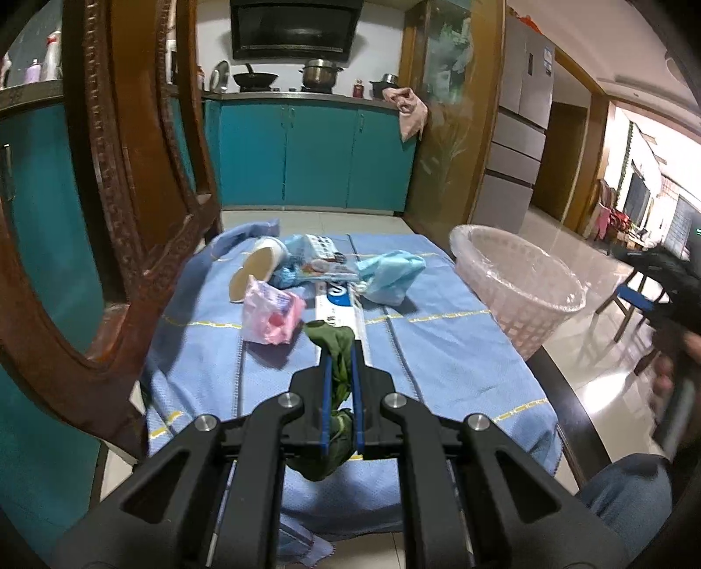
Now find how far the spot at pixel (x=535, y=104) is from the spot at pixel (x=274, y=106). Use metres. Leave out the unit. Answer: 1.859
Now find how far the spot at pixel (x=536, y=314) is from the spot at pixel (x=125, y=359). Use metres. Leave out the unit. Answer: 0.466
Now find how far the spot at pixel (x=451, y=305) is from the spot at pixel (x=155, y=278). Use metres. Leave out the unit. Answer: 0.355
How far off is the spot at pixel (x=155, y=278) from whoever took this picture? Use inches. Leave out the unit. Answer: 7.9
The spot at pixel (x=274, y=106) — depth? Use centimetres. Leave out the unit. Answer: 132.9
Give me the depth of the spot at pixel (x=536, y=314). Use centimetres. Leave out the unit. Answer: 31.1
